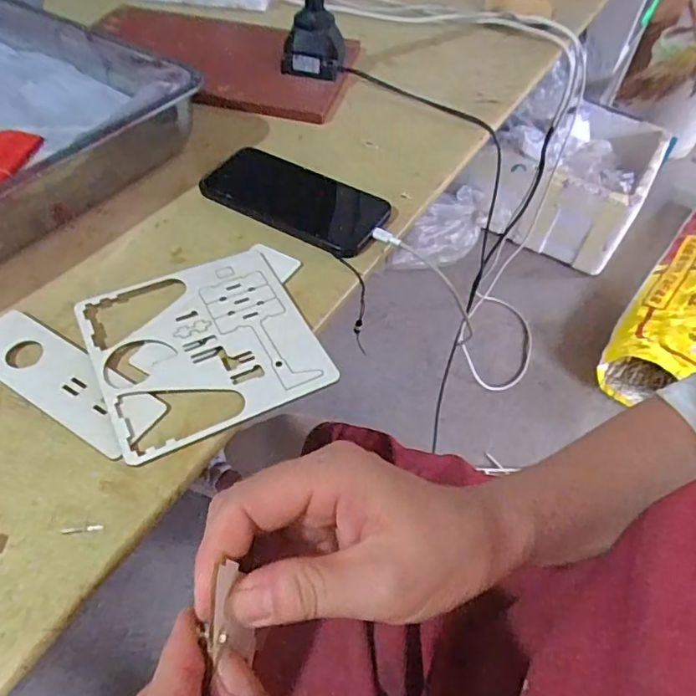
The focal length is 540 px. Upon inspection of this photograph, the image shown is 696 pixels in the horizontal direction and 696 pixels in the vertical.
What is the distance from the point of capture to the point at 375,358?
132.7 centimetres

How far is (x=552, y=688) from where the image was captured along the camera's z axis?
0.871 feet

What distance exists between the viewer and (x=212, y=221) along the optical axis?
466 mm

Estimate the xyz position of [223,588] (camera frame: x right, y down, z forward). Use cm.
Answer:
(-4.8, 9.2, 20.6)

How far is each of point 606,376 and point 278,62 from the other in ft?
3.458

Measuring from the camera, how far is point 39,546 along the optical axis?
0.286 meters

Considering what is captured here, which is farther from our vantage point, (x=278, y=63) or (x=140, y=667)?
(x=140, y=667)

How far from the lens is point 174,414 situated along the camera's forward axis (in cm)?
34.0

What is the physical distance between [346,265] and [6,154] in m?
0.333

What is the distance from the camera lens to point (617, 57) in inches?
76.20

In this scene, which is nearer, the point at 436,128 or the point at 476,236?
the point at 436,128

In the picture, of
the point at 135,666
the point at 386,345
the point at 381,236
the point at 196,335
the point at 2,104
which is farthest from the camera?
the point at 386,345

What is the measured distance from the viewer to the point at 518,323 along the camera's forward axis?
56.12 inches

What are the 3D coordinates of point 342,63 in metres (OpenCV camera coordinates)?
(-0.006, -0.332, 0.626)

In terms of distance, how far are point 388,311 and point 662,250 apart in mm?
897

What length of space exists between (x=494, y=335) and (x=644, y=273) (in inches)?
22.09

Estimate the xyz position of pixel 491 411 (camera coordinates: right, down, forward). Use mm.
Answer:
(334, 149, 1251)

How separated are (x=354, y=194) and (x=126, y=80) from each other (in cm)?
25.9

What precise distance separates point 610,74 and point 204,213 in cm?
200.7

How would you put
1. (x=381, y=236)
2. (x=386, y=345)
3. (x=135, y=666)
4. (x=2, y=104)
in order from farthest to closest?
(x=386, y=345) → (x=135, y=666) → (x=2, y=104) → (x=381, y=236)

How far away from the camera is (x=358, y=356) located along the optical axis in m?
1.306

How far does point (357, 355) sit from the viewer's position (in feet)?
4.301

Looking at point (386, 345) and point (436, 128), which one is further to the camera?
point (386, 345)
